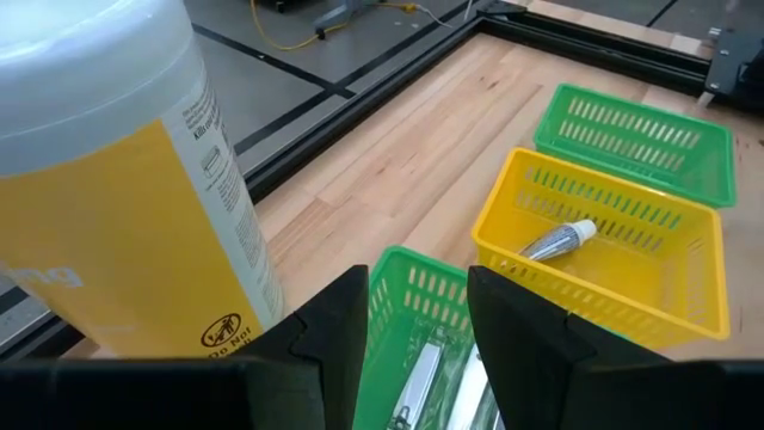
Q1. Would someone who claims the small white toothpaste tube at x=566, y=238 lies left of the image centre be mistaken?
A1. yes

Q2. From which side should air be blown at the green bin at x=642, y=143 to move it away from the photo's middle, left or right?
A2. left

